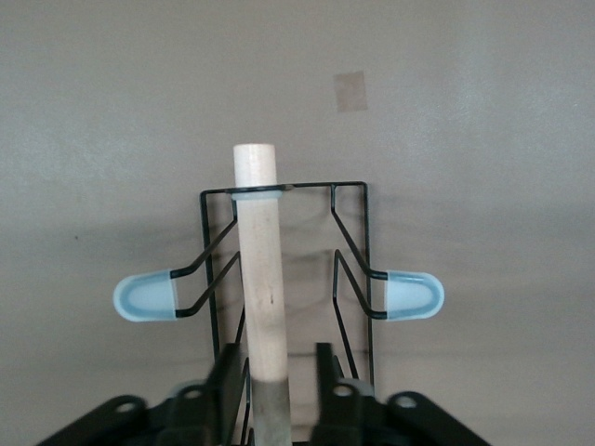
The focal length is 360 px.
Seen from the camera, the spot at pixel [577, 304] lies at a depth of 0.294m.
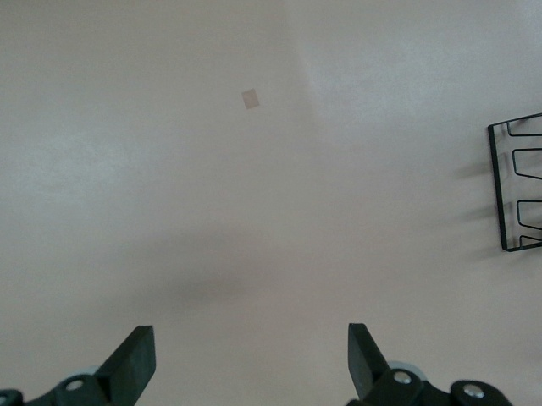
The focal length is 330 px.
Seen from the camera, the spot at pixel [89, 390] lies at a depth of 0.101m.
